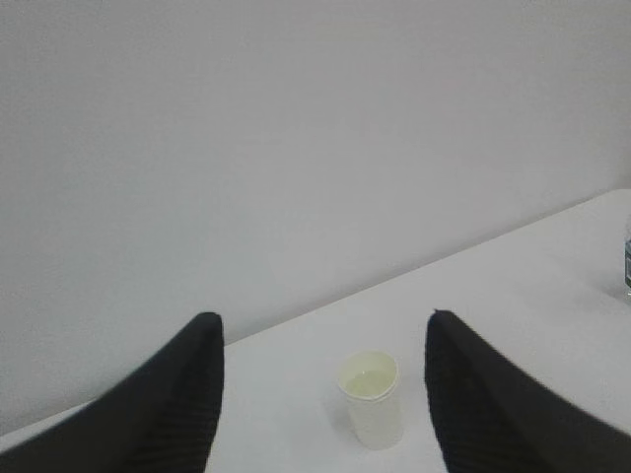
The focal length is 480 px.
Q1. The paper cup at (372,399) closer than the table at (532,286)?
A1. yes

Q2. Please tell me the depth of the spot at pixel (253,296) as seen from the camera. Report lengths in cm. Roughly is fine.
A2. 77

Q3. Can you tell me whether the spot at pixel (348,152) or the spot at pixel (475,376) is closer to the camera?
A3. spot at pixel (475,376)

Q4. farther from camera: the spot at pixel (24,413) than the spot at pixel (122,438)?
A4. yes

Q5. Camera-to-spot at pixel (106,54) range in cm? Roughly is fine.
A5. 56

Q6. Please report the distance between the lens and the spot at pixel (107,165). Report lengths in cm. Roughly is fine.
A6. 61

